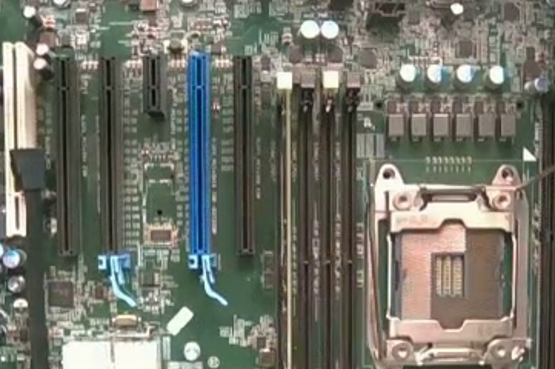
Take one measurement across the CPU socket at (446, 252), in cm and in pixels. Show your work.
Real span ≈ 8.4 cm
Edges: (446, 184), (448, 364)
Span in the image = √((448 - 446)² + (364 - 184)²) = 180 px
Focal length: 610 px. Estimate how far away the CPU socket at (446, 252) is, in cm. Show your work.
Depth = focal length × real span / span in the image = 610 × 8.4 / 180 = 28.5 cm
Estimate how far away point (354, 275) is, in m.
0.283
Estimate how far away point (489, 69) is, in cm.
28.1
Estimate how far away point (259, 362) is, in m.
0.286
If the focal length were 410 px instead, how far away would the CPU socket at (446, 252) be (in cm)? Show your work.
Depth = focal length × real span / span in the image = 410 × 8.4 / 180 = 19.1 cm
